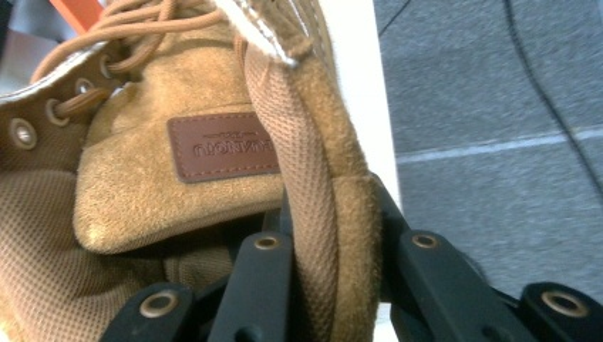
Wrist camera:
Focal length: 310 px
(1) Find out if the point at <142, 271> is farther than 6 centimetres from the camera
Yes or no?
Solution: Yes
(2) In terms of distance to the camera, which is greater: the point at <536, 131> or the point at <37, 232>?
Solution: The point at <536, 131>
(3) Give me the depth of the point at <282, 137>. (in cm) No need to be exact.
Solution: 7 centimetres
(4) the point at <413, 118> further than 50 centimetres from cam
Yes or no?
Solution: Yes
